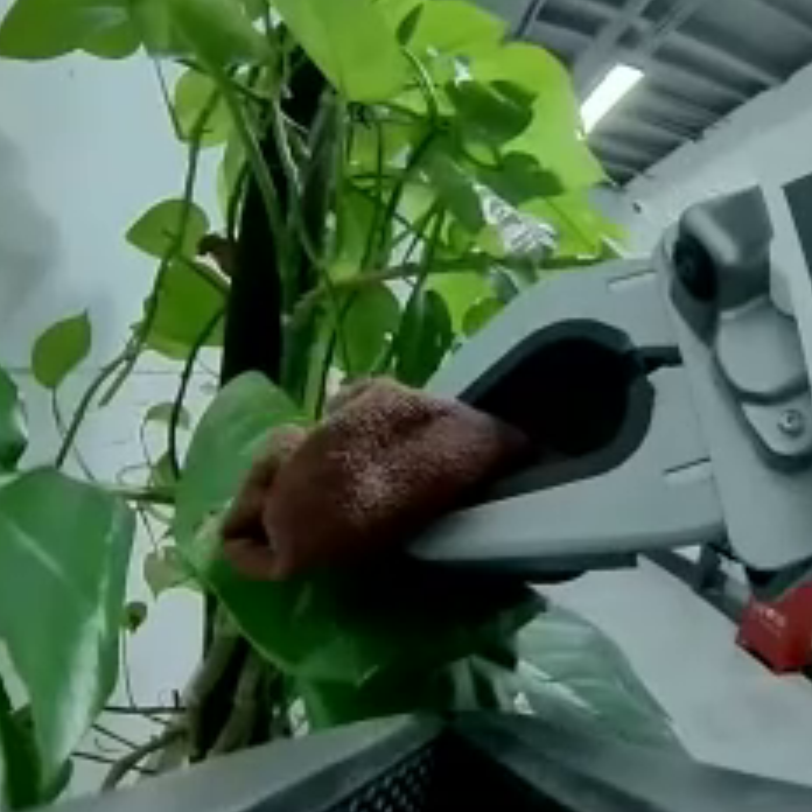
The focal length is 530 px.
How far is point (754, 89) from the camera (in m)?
2.694
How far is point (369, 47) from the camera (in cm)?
26.6
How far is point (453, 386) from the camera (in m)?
0.178
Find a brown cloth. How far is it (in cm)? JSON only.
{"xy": [327, 498], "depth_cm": 13.0}
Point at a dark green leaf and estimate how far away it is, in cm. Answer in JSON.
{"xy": [54, 355], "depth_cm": 48.7}
